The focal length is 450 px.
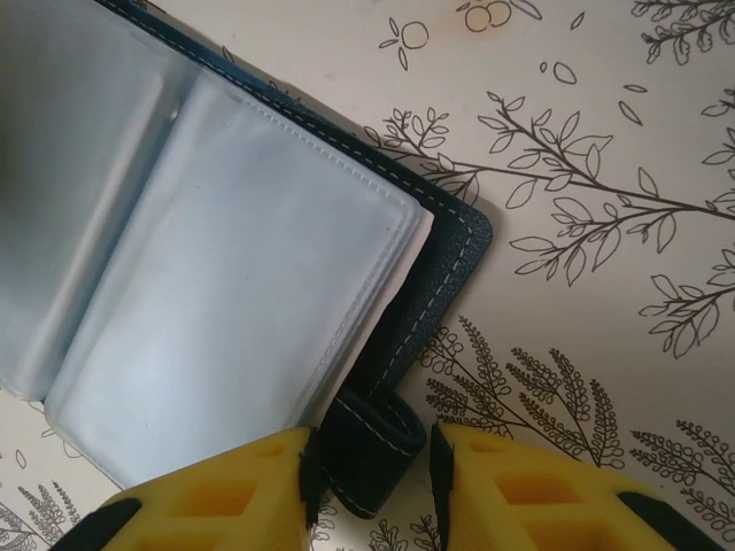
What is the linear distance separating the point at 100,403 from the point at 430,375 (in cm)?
8.0

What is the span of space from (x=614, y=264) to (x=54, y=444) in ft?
0.49

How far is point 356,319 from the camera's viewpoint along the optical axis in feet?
0.28

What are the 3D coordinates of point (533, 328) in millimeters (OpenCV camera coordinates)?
(32, 11, 89)

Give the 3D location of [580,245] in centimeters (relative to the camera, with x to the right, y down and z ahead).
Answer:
(4.0, -0.6, 8.6)

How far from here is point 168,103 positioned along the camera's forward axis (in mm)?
99

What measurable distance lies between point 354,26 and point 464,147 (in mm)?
36

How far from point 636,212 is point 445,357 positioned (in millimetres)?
46

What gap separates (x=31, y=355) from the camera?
0.11 metres

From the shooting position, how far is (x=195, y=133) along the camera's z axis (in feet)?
0.32

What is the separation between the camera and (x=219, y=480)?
2.73 inches

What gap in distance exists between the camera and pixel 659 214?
82mm

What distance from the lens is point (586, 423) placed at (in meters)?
0.09

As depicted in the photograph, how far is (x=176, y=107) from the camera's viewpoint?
0.10 m

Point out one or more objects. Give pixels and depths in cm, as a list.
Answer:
- pale strip (384, 299): 8.6 cm
